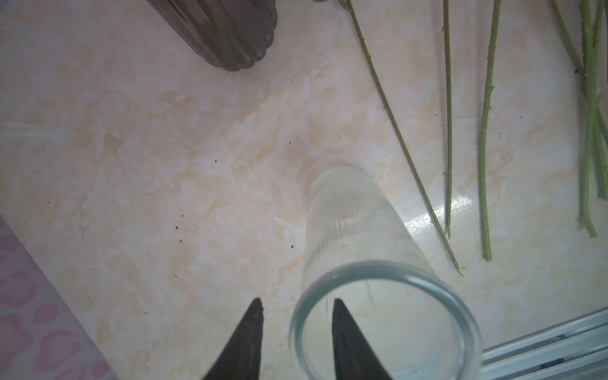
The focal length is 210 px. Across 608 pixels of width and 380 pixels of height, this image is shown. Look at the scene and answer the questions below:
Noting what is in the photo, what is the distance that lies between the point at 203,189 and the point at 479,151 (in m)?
0.338

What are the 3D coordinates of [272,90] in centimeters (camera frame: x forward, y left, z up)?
(25.6, 2.8, 11.1)

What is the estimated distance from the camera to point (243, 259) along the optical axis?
30.5cm

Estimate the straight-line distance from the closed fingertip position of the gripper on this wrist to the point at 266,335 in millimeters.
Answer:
281

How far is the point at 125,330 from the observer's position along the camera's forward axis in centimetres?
36.6

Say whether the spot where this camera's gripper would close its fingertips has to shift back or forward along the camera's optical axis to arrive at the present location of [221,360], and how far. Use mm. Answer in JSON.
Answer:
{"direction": "back", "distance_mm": 31}

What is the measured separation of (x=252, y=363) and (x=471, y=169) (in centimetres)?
28.1

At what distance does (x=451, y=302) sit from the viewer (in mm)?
70

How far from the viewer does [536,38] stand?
20.9 cm

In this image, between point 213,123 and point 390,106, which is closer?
point 390,106

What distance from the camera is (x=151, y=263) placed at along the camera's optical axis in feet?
1.087

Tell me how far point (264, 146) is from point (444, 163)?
0.695 feet

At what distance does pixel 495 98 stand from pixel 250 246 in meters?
0.328

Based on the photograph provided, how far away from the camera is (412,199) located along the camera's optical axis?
25.5 centimetres

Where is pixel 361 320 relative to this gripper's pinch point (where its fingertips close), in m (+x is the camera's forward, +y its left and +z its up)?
(0.025, -0.038, -0.018)

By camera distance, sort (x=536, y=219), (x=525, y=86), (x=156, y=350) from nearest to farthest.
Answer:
(x=525, y=86)
(x=536, y=219)
(x=156, y=350)

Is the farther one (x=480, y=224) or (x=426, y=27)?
(x=480, y=224)

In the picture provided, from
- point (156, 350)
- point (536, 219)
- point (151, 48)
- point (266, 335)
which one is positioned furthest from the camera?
point (156, 350)

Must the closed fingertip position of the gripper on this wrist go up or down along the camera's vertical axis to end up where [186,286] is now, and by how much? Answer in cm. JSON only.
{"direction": "down", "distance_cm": 8.9}

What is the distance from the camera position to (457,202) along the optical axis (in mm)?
248

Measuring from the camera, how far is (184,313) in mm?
340

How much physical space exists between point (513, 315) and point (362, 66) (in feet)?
1.107

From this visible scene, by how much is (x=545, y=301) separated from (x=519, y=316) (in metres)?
0.032

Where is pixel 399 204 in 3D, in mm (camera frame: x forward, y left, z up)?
(258, -126, -16)

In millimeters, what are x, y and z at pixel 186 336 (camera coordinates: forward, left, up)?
(348, 178, -225)

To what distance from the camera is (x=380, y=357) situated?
9.9 cm

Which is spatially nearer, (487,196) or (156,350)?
(487,196)
